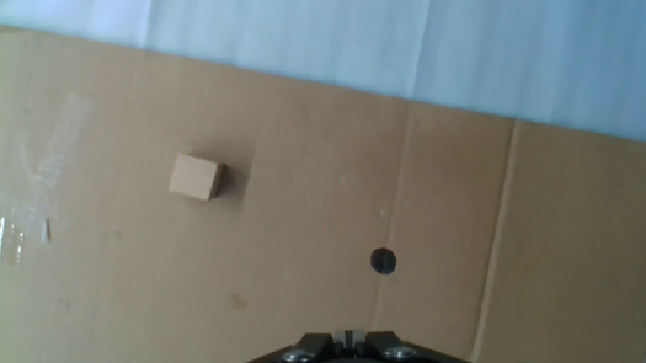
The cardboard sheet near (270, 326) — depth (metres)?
0.451 m
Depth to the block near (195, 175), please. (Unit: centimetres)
42.7 cm
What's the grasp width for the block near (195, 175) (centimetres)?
3.5 cm
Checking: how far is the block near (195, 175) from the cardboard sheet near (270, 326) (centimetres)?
13.6 cm
